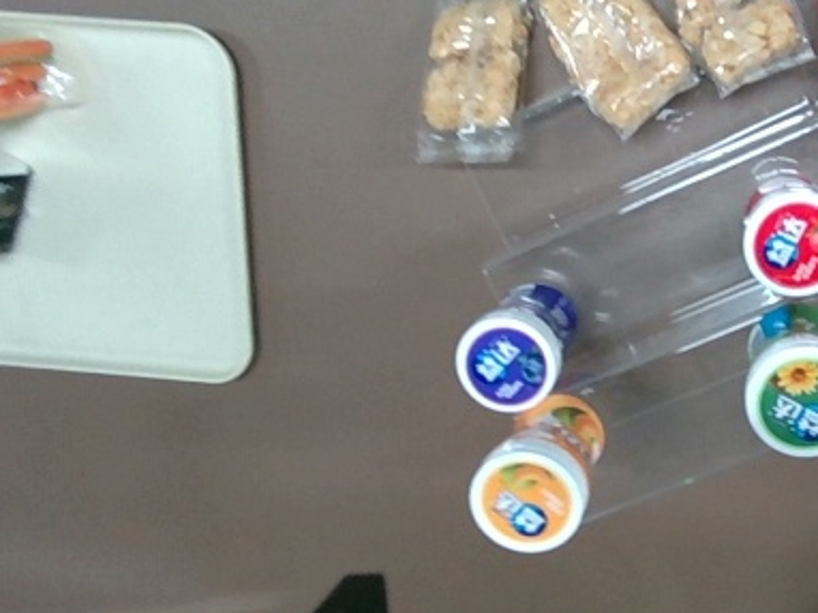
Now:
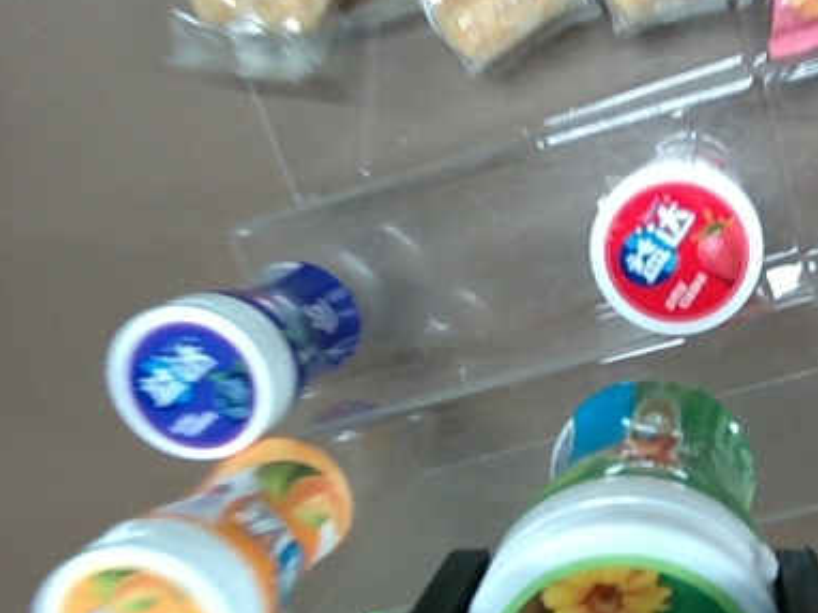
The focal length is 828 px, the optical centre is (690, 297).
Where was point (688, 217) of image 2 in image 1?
[802, 223]
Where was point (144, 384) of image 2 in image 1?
[479, 368]
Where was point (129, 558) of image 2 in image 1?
[519, 458]
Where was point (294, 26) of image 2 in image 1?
[504, 124]
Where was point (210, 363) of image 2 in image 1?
[516, 351]
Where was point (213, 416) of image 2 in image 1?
[520, 384]
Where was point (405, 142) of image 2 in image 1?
[572, 190]
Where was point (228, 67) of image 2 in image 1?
[455, 158]
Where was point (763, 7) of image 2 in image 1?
out of view
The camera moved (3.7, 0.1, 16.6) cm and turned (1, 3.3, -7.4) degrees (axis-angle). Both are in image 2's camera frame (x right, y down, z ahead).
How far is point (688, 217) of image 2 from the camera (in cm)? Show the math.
Match in image 1: (802, 223)
Lens distortion: small
Without the rotation = (802, 223) rotated by (-1, -3.3, 7.4) degrees = (761, 250)
Disparity in x = 761 - 688 = 73 px
Pixels from centre = 761 - 690 = 71 px
Depth = (focal length * move right - pixels from centre * move ahead) / disparity = (828 * 3.7 - 71 * 16.6) / 73 = (3063.6 - 1178.6) / 73 = 1885 / 73 = 25.8 cm
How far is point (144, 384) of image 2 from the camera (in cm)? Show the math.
Match in image 1: (479, 368)
Lens distortion: small
Without the rotation = (479, 368) rotated by (-1, -3.3, 7.4) degrees = (419, 352)
Disparity in x = 419 - 144 = 275 px
Pixels from centre = 419 - 690 = -271 px
Depth = (focal length * move right - pixels from centre * move ahead) / disparity = (828 * 3.7 - (-271) * 16.6) / 275 = (3063.6 - (-4498.6)) / 275 = 7562.2 / 275 = 27.5 cm
